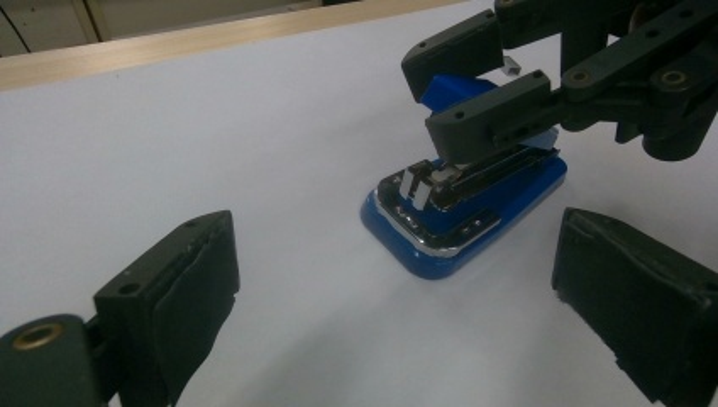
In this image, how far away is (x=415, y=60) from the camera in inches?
5.76

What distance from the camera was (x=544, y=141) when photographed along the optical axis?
205 millimetres

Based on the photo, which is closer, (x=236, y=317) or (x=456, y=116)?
(x=456, y=116)

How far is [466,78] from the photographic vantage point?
152 mm

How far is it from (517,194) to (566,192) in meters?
0.05

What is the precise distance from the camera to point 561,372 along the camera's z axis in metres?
0.15

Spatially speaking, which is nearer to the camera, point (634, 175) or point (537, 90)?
point (537, 90)

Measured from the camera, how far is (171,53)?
1.088 feet

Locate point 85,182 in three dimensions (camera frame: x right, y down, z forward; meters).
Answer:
(-0.139, -0.011, 0.186)

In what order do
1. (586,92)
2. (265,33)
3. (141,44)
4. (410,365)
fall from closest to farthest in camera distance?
(586,92) < (410,365) < (141,44) < (265,33)

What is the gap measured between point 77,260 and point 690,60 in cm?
22.9

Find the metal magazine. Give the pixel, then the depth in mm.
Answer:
(441, 180), 164 mm

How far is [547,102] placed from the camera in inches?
4.63

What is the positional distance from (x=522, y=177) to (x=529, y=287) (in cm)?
6.5

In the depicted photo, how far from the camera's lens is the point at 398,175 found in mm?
188

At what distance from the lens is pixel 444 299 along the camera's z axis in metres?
0.16

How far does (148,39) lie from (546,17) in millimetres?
347

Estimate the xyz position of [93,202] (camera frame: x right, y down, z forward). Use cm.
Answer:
(-12.9, -0.1, 17.7)
